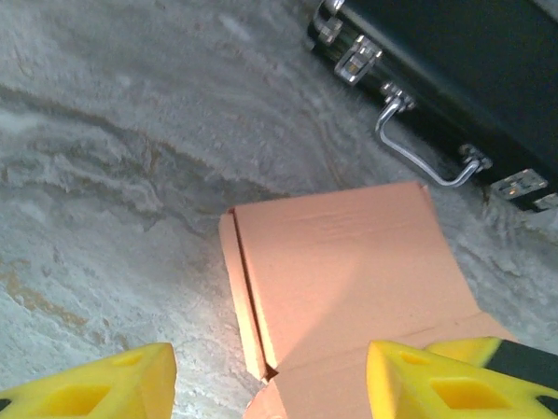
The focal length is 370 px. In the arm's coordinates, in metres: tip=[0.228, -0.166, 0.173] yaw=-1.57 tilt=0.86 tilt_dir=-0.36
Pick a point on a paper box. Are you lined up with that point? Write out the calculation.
Paper box: pixel (343, 280)
Going straight down, the gripper lands at: (175, 356)
Gap right in the picture: about 0.090 m
Gap up in the picture: about 0.045 m
Picture right, in the arm's axes = (cos(yaw), sin(yaw)) = (cos(-1.57), sin(-1.57)) = (0.001, -1.000)
Picture up, in the arm's axes = (-sin(yaw), cos(yaw)) = (1.000, 0.001)
Move = gap right * picture right + gap up * picture up = 0.090 * (0.001, -1.000) + 0.045 * (1.000, 0.001) = (0.045, -0.090) m
Goal = tip + move = (0.228, -0.166) + (0.045, -0.090) = (0.273, -0.256) m
Length of the move = sqrt(0.045^2 + (-0.090)^2) = 0.101 m
Lined up (within 0.02 m)? 0.101 >= 0.02, so no
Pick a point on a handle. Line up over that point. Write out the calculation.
Handle: pixel (414, 160)
Going straight down, the gripper lands at: (175, 356)
Gap right in the picture: about 0.202 m
Gap up in the picture: about 0.172 m
Picture right, in the arm's axes = (cos(yaw), sin(yaw)) = (cos(-1.57), sin(-1.57)) = (0.001, -1.000)
Picture up, in the arm's axes = (-sin(yaw), cos(yaw)) = (1.000, 0.001)
Move = gap right * picture right + gap up * picture up = 0.202 * (0.001, -1.000) + 0.172 * (1.000, 0.001) = (0.172, -0.202) m
Goal = tip + move = (0.228, -0.166) + (0.172, -0.202) = (0.400, -0.368) m
Length of the move = sqrt(0.172^2 + (-0.202)^2) = 0.265 m
Lined up already (within 0.02 m)? 0.265 >= 0.02, so no
